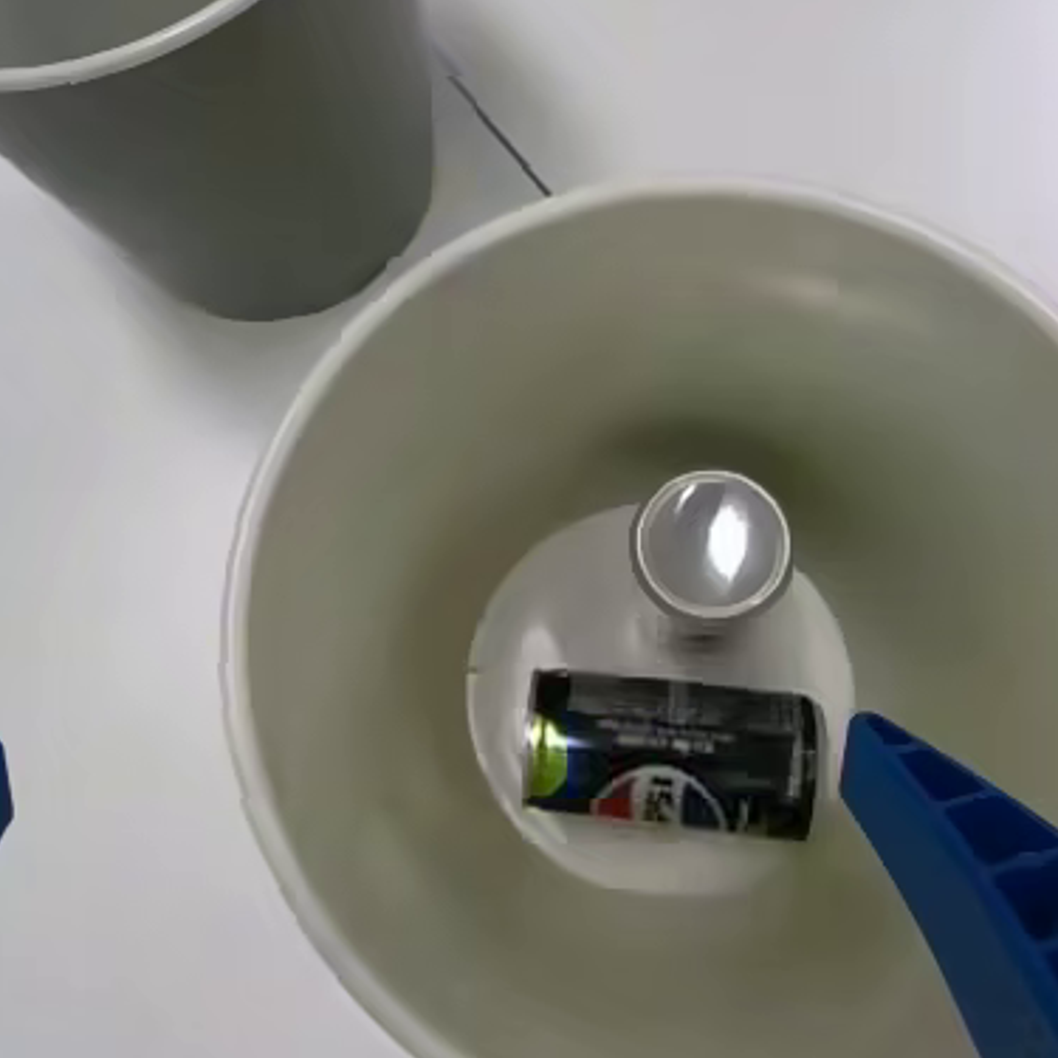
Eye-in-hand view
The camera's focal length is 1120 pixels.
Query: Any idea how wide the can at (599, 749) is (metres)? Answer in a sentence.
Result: To fit around the can at (599, 749), the fingers should spread 0.051 metres.
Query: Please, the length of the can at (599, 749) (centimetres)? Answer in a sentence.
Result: The estimate for the length of the can at (599, 749) is 10.0 centimetres.
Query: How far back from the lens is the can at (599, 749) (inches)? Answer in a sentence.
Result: The distance from the camera to the can at (599, 749) is 15.3 inches.
